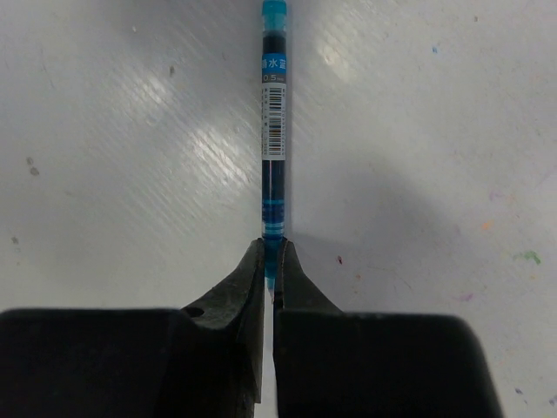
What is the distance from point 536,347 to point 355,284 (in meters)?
0.083

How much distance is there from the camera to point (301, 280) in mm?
100

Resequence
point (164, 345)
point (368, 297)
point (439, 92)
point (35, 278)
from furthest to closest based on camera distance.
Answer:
1. point (35, 278)
2. point (368, 297)
3. point (439, 92)
4. point (164, 345)

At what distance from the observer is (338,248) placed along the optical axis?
151 millimetres

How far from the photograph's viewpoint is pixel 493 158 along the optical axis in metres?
0.135

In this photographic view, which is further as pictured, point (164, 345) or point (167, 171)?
point (167, 171)

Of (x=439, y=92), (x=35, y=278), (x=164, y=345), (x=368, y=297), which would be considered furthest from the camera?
(x=35, y=278)

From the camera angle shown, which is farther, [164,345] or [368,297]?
[368,297]

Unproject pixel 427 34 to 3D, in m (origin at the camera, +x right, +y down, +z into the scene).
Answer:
(0.054, -0.066, 0.129)

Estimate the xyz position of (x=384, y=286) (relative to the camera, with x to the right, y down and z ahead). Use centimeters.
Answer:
(4.4, 3.5, 15.1)

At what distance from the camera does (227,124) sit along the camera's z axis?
5.73 inches

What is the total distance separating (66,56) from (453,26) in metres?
0.161

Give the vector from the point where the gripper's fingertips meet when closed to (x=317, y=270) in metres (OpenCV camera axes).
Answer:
(0.020, 0.010, 0.005)

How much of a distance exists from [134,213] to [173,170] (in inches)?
1.16

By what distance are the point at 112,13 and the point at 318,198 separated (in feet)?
0.383

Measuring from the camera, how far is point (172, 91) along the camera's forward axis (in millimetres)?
146

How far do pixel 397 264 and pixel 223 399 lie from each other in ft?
0.364

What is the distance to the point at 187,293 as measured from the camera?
16.5 centimetres

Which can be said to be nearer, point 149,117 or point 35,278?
point 149,117

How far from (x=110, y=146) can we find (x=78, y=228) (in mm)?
45

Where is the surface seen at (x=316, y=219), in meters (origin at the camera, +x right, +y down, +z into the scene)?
(0.013, 0.005, 0.149)

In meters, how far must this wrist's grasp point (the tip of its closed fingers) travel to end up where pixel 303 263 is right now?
0.016

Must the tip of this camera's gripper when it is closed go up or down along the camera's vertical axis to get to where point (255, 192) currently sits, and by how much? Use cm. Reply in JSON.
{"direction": "up", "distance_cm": 2.5}

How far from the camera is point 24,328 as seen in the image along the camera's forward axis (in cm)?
3.4

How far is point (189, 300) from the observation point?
16.6 cm

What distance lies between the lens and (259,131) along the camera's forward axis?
144 mm

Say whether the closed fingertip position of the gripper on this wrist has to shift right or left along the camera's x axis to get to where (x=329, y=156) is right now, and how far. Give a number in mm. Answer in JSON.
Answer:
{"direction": "right", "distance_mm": 24}
